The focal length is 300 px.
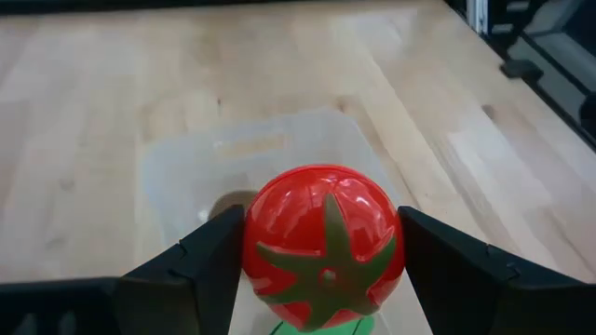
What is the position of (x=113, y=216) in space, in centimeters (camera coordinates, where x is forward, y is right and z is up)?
(24.0, -15.0, -3.7)

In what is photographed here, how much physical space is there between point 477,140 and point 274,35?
0.278 meters

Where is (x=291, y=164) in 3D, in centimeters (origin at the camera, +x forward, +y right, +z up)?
(28.3, -0.8, 0.6)

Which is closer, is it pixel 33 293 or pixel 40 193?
pixel 33 293

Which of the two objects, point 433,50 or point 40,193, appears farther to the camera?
point 433,50

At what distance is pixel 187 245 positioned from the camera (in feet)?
0.247

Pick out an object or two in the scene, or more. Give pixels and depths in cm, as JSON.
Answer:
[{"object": "tomato", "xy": [323, 248], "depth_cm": 8.4}]

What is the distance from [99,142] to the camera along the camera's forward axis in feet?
0.909

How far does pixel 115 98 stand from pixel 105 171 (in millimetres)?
93

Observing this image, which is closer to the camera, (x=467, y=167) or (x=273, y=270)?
(x=273, y=270)

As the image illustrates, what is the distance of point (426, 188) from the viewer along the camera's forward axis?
28.2 centimetres

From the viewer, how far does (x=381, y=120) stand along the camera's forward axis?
32.7 centimetres

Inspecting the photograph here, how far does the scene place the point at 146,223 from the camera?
23.9 centimetres

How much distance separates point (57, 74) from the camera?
320mm

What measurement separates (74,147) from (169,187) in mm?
101

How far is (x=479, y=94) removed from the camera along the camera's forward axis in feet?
1.206

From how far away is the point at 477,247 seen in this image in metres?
0.074

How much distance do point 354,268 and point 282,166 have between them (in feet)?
0.663
